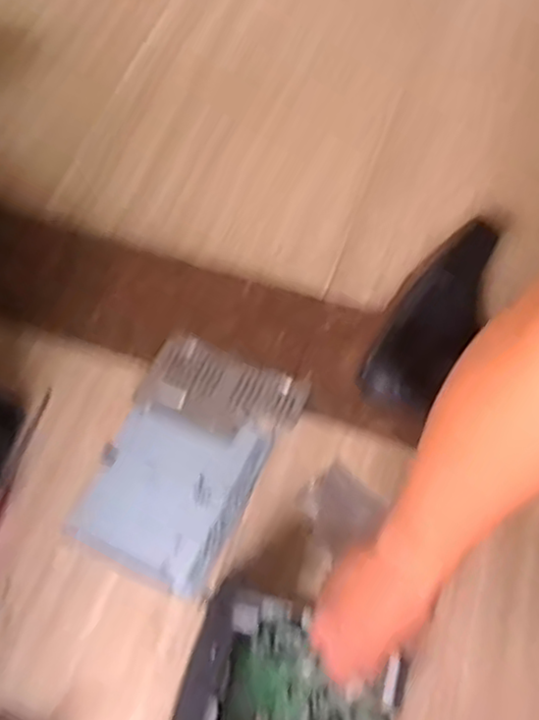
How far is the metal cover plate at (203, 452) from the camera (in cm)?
74.6
